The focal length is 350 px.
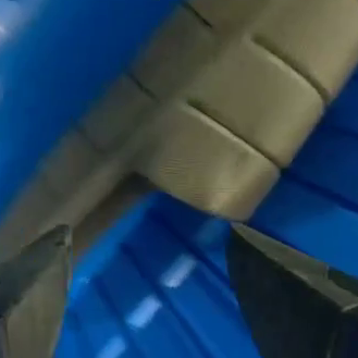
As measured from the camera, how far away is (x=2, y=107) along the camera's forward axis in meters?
0.152

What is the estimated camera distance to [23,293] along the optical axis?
0.060 metres

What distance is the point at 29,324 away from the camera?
63 mm

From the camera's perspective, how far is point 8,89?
0.151 m

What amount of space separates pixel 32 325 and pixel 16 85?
0.400 feet

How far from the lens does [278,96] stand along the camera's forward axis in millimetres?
140

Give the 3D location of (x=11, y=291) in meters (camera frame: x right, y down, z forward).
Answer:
(-0.030, 0.020, 0.060)

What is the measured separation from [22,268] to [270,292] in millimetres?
56

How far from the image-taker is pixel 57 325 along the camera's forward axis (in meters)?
0.082

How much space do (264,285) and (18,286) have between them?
0.185 feet

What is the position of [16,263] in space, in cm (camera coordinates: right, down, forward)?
(-3.5, 1.8, 7.2)

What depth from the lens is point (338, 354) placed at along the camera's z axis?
6.7 cm

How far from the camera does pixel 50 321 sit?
7.7 cm
